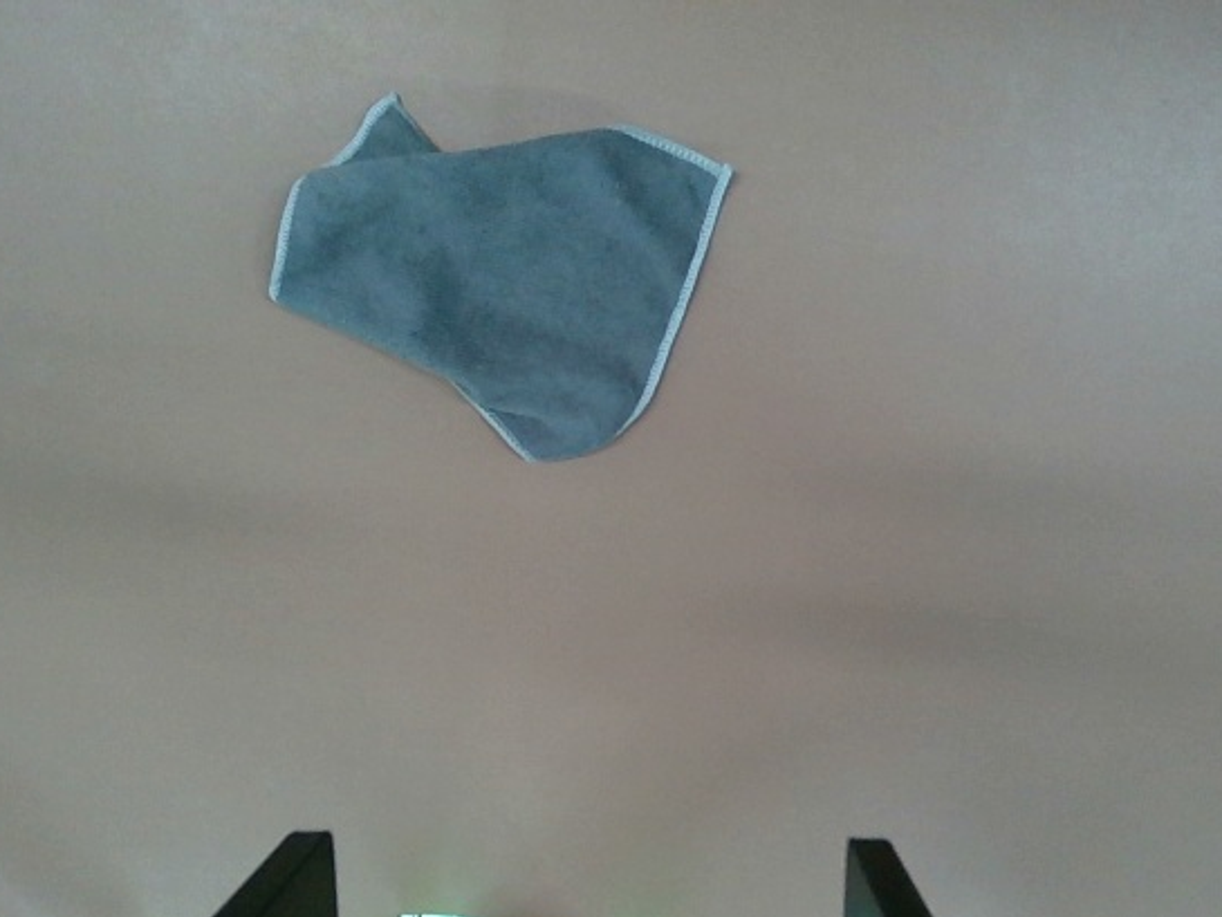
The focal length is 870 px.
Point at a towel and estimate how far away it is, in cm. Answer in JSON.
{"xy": [528, 270], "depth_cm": 53.3}
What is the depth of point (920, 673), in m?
0.634
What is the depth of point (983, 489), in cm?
58.7
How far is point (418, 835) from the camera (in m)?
0.679
